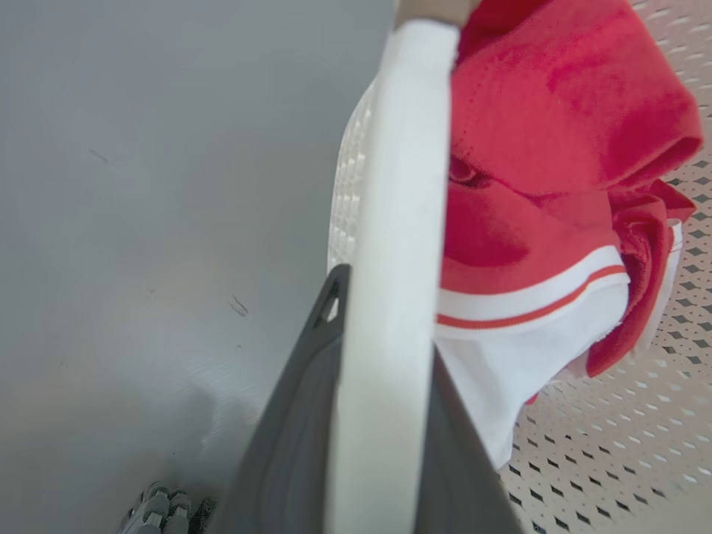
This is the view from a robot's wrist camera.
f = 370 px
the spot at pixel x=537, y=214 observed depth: 117 mm.
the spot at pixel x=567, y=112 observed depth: 115 mm.
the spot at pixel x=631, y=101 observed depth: 115 mm.
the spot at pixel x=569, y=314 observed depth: 122 mm.
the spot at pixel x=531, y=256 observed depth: 111 mm.
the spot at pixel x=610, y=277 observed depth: 130 mm.
